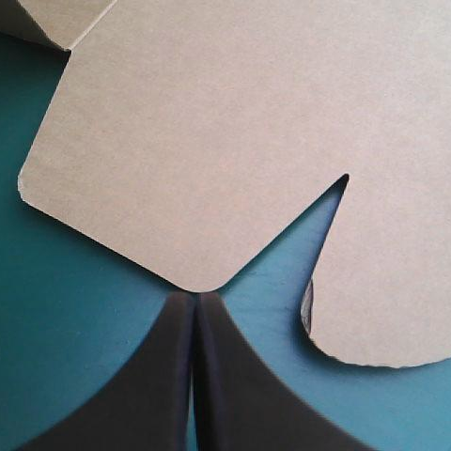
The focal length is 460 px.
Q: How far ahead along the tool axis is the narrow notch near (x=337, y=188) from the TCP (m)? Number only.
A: 0.133
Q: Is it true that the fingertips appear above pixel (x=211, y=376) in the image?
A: yes
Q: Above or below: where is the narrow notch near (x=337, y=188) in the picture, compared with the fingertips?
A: above
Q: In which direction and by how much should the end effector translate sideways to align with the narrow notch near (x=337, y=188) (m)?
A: 0.078 right
